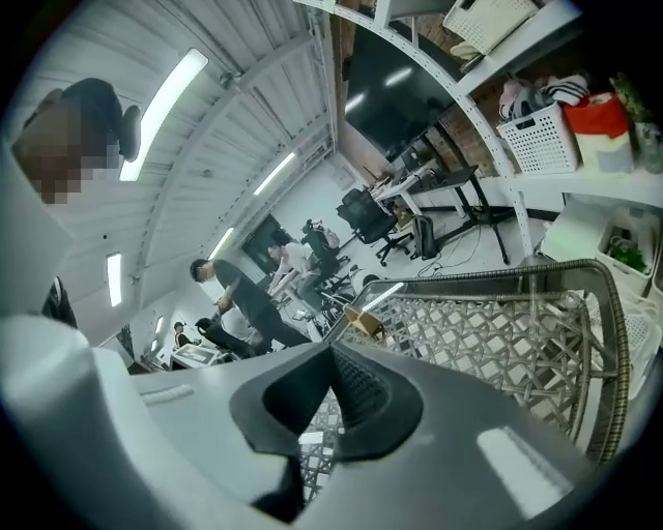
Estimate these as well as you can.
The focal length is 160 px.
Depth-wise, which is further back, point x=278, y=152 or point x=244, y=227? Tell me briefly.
Farther: point x=244, y=227
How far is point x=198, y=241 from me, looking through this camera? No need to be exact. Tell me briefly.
Maybe 3.1 m.
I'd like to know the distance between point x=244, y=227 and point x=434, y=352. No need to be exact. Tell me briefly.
roughly 5.0 m
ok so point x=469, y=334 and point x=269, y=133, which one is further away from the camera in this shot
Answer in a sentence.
The farther one is point x=269, y=133.
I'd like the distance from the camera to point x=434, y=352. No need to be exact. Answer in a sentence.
I'd say 0.2 m.
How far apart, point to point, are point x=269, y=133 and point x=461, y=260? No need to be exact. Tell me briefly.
Best guess: 3.4 m.
